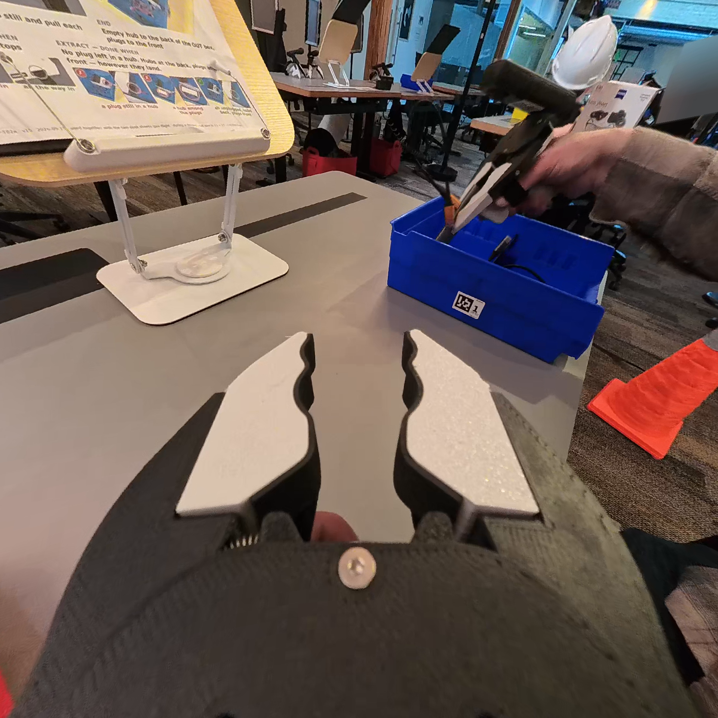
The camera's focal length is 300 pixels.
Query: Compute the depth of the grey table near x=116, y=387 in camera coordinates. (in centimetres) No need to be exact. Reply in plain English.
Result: Approximately 30 cm.
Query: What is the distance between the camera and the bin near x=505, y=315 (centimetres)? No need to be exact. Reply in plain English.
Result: That's 40 cm.
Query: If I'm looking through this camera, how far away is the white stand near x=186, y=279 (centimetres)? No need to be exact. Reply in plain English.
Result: Maybe 42 cm.
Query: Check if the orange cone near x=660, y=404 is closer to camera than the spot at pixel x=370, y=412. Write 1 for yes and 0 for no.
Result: 0
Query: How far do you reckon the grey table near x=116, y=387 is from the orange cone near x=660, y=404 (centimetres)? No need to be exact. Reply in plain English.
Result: Somewhere around 163 cm.
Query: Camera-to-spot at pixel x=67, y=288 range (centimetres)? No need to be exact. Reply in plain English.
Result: It's about 39 cm away.
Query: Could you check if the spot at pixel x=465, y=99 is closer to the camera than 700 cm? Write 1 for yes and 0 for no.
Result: 1
